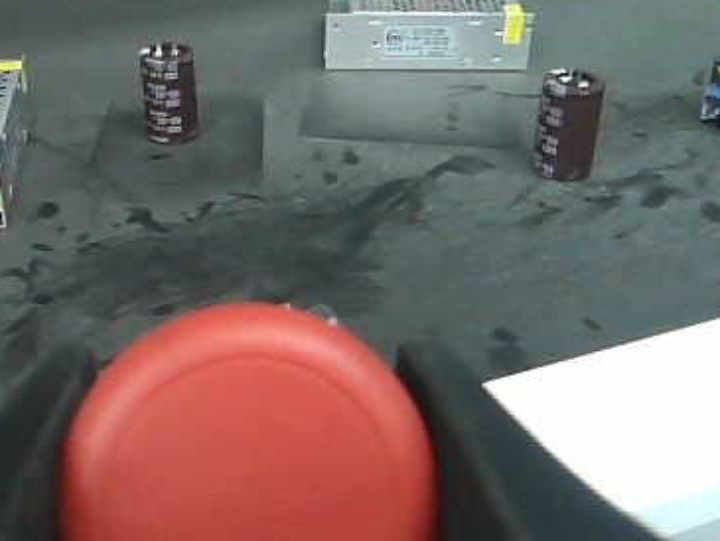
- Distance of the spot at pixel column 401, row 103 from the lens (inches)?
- About 23.2 in.
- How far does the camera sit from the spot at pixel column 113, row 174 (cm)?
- About 51.0 cm.
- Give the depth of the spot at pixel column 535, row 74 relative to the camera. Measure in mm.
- About 631 mm.
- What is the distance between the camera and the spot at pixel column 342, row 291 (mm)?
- About 430 mm.
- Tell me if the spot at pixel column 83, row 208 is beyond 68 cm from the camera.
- No.
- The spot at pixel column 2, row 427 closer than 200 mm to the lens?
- Yes.
